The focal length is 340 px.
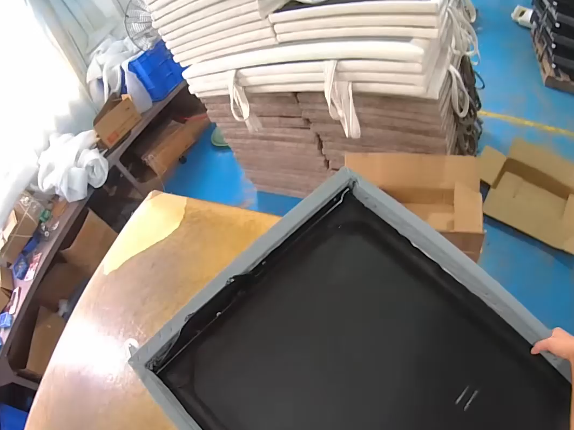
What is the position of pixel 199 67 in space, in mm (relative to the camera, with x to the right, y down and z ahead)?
(-389, -660, 1344)

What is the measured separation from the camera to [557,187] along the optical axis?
1403 millimetres

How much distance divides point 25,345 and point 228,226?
6.118 feet

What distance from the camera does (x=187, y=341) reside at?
59.2 centimetres

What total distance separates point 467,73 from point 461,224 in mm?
941

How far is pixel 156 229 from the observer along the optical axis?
104.2 cm

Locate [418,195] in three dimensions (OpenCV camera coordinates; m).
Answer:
(0.533, -0.089, 1.292)

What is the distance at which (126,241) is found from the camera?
106.6 centimetres

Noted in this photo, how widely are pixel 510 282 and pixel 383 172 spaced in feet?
2.721

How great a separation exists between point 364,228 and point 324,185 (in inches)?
5.03

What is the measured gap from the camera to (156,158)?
8.401 ft

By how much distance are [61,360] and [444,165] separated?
157.4 cm

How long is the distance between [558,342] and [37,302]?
2575 millimetres

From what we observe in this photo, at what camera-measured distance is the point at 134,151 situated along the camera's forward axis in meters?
2.821

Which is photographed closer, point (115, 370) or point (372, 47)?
point (115, 370)

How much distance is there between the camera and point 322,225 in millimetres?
712

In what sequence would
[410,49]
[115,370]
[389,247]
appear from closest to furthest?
[389,247] → [115,370] → [410,49]

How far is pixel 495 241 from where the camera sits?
148.6 centimetres

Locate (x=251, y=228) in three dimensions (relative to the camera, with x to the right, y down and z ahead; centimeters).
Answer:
(-9.7, 3.7, 92.2)

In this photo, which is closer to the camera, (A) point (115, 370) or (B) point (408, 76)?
(A) point (115, 370)

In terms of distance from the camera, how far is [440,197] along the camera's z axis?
1234mm

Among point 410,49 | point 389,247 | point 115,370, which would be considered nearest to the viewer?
point 389,247
